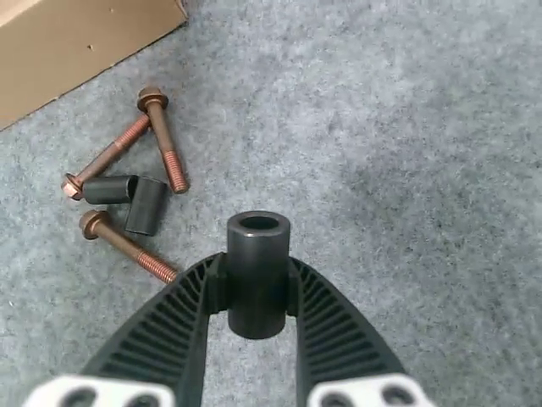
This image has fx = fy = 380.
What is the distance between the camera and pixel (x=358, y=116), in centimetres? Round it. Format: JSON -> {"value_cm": 23}
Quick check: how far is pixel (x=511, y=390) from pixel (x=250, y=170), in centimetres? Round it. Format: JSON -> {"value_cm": 18}
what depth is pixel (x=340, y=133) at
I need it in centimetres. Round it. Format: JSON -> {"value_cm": 23}
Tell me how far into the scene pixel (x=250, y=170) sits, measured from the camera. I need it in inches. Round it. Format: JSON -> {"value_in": 9}
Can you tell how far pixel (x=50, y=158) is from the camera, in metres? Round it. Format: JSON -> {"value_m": 0.28}
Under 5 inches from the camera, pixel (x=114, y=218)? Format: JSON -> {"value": false}
